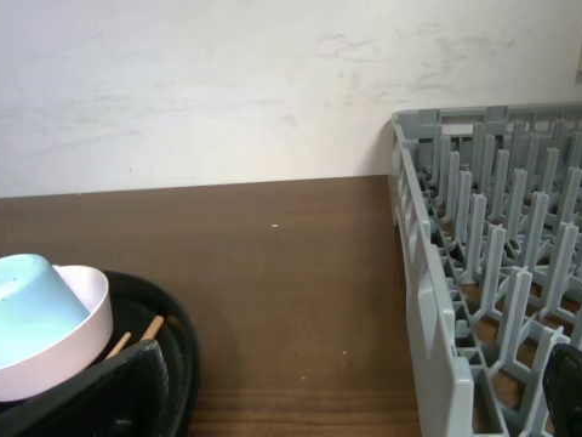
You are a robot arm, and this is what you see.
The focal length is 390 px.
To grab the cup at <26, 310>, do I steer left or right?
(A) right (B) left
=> B
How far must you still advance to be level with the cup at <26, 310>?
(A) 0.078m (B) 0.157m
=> B
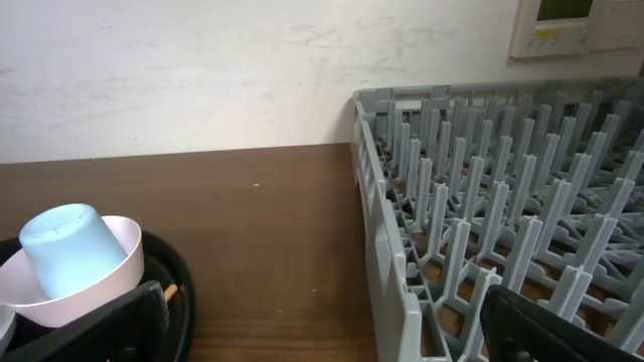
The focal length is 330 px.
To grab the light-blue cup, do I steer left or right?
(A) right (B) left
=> B
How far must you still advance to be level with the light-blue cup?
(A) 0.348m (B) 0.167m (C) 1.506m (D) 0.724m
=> B
